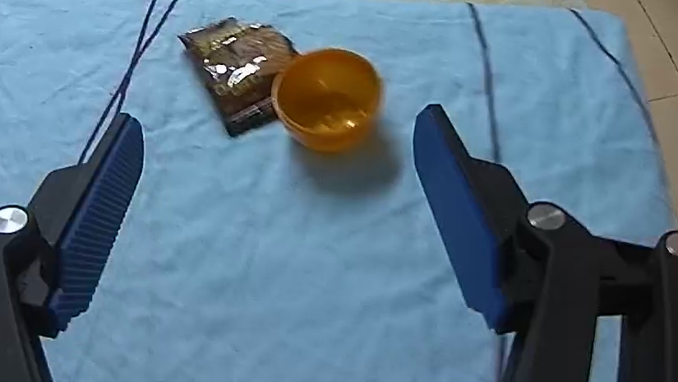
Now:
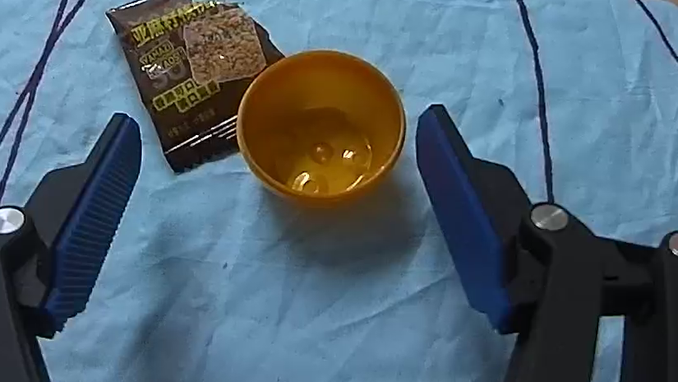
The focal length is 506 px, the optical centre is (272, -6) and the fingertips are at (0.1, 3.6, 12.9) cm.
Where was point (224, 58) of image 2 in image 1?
[263, 60]
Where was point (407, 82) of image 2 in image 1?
[389, 74]
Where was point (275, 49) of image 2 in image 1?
[297, 52]
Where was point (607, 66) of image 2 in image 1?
[543, 57]
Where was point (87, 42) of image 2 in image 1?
[163, 57]
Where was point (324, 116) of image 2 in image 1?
[333, 97]
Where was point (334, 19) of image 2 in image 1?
[339, 34]
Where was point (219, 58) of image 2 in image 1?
[260, 60]
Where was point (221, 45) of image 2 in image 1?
[261, 52]
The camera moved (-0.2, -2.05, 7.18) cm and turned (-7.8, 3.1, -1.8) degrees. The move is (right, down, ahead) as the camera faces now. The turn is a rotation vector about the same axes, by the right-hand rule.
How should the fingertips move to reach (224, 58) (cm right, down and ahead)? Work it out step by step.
Same point in image 1: (263, 60)
Lens distortion: small
With the camera's turn undone = (263, 60) rotated by (7.8, -3.1, 1.8) degrees = (235, -10)
Disparity in y = -10 - 58 = -68 px
Pixels from centre = -10 - (-6) = -4 px
Depth = (focal length * move down - pixels from centre * move ahead) / disparity = (506 * (-2.05) - (-4) * 7.18) / (-68) = (-1037.3 - (-28.72)) / (-68) = -1008.58 / (-68) = 14.8 cm
Right of the camera = (x - centre x) * depth / focal length = (224 - 272) * 14.8 / 506 = -1.4 cm
Down from the camera = (y - centre y) * depth / focal length = (58 - (-6)) * 14.8 / 506 = 1.9 cm
Offset = (right, down, depth) - fingertips = (-1.4, 1.9, 14.8) - (0.1, 3.6, 12.9) = (-1.5, -1.7, 1.9) cm
If I closed now, would that point be between the fingertips? no
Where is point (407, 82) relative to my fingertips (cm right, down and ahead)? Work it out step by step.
Same point in image 1: (389, 74)
Lens distortion: small
With the camera's turn undone = (389, 74) rotated by (7.8, -3.1, 1.8) degrees = (358, 7)
Disparity in y = 7 - 82 = -75 px
Pixels from centre = 7 - (-6) = 13 px
Depth = (focal length * move down - pixels from centre * move ahead) / disparity = (506 * (-2.05) - 13 * 7.18) / (-75) = (-1037.3 - 93.34) / (-75) = -1130.64 / (-75) = 15.1 cm
Right of the camera ~ 4.2 cm
Down from the camera ~ 2.7 cm
Offset = (right, down, depth) - fingertips = (4.2, 2.7, 15.1) - (0.1, 3.6, 12.9) = (4.1, -0.9, 2.2) cm
If I closed now, would that point be between the fingertips? no
